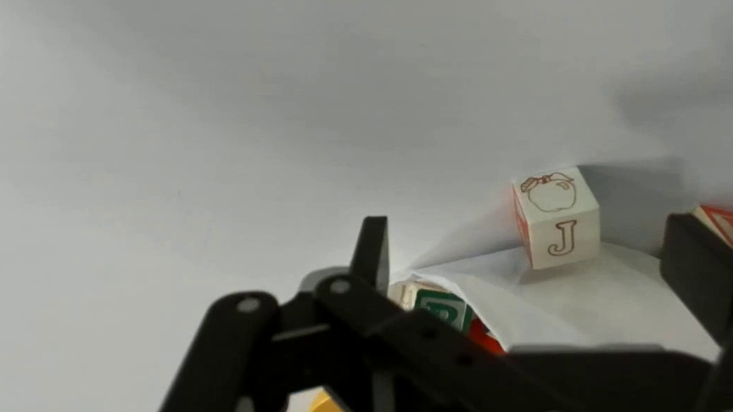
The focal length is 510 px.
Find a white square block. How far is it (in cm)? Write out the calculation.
Pixel: (557, 207)
Endpoints: (548, 171), (568, 263)
Size in pixels = √((568 - 548)² + (263 - 171)²) = 94 px
True size ≈ 4.1 cm
Depth = focal length × true size / size in pixels = 510 × 4.1 / 94 = 22.2 cm
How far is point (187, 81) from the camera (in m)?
0.188
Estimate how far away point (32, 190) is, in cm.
21.1
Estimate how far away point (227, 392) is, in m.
0.084
